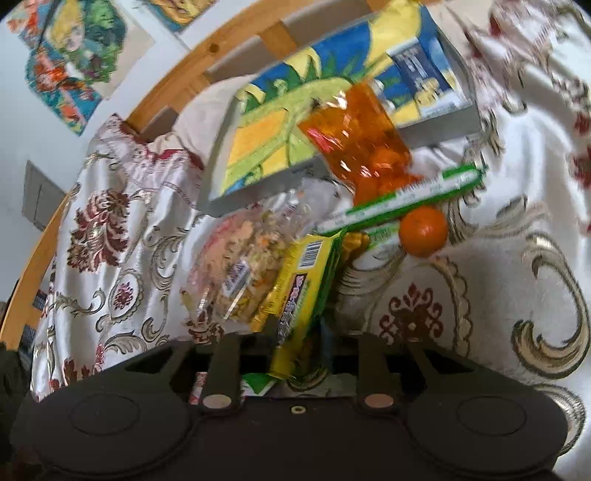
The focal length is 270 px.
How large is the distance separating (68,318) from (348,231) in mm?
423

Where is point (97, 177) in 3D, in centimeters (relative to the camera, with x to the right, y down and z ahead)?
(-41.3, -15.9, 43.7)

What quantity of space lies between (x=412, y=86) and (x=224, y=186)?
290 mm

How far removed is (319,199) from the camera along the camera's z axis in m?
0.23

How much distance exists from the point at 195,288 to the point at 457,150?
0.853ft

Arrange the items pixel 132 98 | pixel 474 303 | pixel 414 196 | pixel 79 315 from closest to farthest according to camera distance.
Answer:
pixel 474 303 < pixel 414 196 < pixel 79 315 < pixel 132 98

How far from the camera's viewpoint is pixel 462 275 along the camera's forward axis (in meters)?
0.11

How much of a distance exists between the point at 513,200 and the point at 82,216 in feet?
2.09

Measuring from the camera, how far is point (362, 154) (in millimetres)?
197

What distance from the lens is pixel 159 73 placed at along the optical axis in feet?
1.61

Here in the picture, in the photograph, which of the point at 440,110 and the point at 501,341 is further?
the point at 440,110

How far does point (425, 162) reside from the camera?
0.650 feet

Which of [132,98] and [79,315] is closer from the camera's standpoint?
[79,315]

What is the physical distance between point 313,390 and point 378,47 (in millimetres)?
397

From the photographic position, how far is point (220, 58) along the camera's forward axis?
40.4 cm

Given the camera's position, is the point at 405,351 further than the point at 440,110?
No

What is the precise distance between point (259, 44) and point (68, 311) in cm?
55.0

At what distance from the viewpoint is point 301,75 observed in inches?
14.40

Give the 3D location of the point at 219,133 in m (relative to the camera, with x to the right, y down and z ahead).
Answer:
(-0.131, -0.201, 0.414)

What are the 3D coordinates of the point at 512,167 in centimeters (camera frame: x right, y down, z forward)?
(15.1, -6.2, 14.5)

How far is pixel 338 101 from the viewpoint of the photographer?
7.15 inches

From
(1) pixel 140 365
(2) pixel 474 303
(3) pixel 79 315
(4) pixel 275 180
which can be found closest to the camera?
(1) pixel 140 365

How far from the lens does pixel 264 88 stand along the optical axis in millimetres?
411
